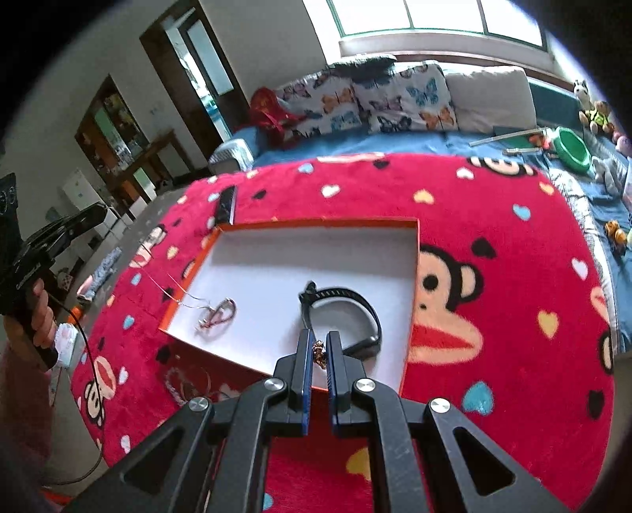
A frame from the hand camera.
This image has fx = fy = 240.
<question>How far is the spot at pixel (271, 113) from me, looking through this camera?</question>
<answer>1.348 m</answer>
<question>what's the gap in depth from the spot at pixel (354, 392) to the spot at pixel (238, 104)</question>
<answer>2.014 m</answer>
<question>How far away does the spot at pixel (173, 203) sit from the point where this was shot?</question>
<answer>0.632 m</answer>
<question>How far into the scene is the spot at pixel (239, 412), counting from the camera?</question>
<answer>0.063 m</answer>
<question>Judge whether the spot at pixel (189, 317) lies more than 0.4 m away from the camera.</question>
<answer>no</answer>
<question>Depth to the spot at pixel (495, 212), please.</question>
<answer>0.257 m</answer>
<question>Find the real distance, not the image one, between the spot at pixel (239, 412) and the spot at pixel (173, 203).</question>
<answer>0.751 m</answer>
